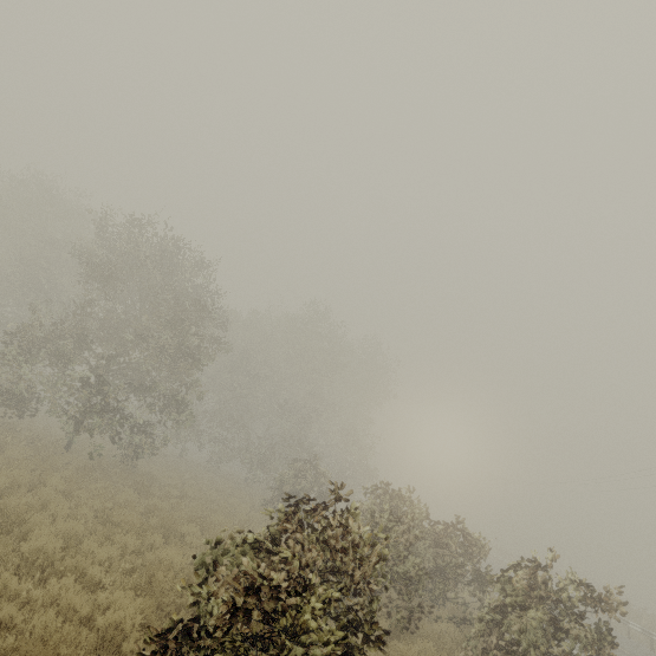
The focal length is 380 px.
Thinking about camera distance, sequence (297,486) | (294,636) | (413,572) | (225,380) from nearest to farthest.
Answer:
(294,636)
(413,572)
(297,486)
(225,380)

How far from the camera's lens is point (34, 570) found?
6.52 m

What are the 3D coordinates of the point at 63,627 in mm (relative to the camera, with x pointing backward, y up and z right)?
(-4836, -3766, -3351)

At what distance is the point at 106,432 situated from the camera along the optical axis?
15175 millimetres

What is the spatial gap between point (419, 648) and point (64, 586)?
750 centimetres

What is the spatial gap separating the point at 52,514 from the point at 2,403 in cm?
1054

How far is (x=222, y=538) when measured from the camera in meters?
5.51

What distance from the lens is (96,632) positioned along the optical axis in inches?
214

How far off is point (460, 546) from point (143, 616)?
1121 cm

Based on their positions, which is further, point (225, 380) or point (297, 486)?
point (225, 380)

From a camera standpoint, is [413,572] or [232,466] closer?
[413,572]

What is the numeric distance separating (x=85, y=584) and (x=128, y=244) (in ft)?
48.9

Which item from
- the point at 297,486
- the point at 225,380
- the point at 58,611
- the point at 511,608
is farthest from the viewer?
the point at 225,380

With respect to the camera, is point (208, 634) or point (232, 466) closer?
point (208, 634)

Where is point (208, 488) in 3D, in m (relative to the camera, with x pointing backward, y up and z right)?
(-20.53, -8.61, -6.46)

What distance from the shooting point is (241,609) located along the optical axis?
3413 mm

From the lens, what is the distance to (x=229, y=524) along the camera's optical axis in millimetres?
13759

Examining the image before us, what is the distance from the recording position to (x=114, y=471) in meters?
16.0

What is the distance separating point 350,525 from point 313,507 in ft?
2.49

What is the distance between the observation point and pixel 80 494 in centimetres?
1133

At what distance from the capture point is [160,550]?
881 cm

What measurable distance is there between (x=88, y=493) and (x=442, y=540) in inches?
461

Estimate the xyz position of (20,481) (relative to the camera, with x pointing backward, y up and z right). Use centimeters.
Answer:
(-1019, -417, -837)
